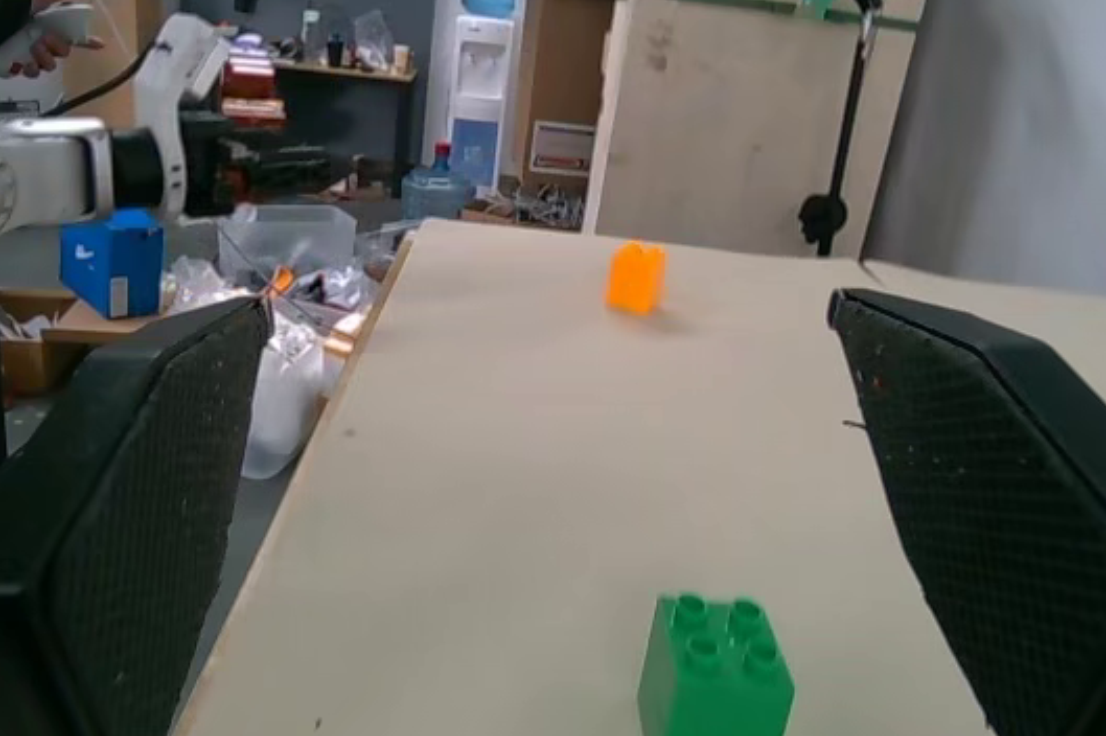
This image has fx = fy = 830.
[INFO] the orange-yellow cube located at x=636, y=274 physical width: 4 cm
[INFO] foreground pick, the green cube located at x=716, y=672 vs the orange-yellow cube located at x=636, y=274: the green cube
